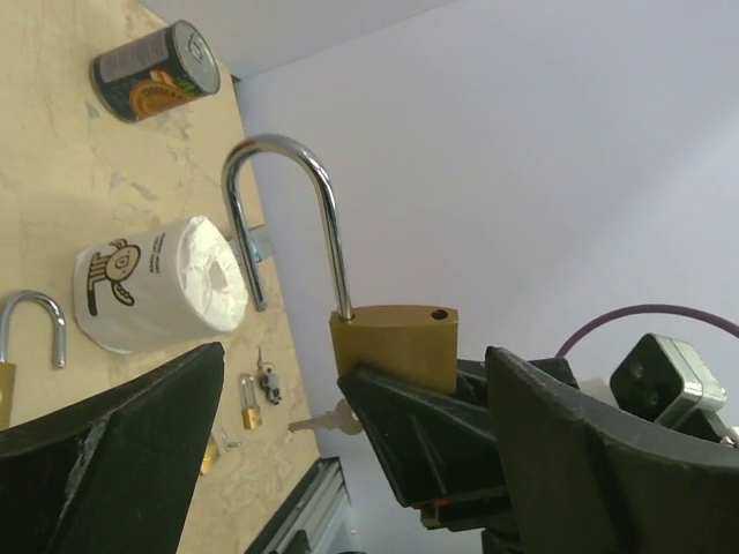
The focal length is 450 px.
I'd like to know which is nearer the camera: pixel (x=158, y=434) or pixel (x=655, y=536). pixel (x=655, y=536)
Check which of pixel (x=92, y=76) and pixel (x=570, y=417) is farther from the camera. pixel (x=92, y=76)
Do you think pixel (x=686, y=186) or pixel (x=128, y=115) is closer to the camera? pixel (x=128, y=115)
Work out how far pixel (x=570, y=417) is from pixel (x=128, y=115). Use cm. 54.7 centimeters
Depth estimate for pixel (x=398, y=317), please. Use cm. 19.8 centimeters
